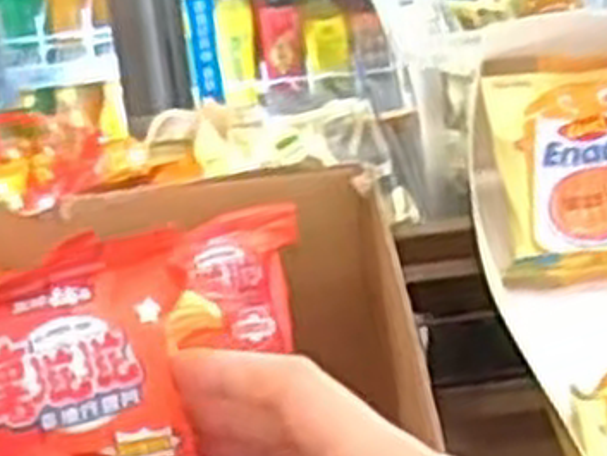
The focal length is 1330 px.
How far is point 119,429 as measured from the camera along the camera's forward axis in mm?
390

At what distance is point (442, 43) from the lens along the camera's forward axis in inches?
26.95

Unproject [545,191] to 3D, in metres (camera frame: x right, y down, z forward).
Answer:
(0.110, -0.016, 0.597)

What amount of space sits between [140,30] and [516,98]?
1410 millimetres

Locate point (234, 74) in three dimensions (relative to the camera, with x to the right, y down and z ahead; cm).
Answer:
(-11.3, -25.3, 221.6)

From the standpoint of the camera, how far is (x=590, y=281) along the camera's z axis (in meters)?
0.61

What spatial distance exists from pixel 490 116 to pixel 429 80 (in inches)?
3.08

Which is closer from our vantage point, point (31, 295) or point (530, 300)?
point (31, 295)

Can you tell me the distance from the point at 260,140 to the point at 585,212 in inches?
7.86

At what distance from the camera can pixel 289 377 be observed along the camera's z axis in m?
0.37

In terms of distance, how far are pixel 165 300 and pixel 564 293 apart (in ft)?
0.90

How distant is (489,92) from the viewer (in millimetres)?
601

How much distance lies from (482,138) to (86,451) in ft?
0.92

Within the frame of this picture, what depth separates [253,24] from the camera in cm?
220.1

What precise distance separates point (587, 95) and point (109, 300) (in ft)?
0.96

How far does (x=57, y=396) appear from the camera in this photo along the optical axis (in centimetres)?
38.6

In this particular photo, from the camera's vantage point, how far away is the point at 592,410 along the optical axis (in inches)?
21.29

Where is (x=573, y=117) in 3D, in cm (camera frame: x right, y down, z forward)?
(12.2, -5.0, 59.7)

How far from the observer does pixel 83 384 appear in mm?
385
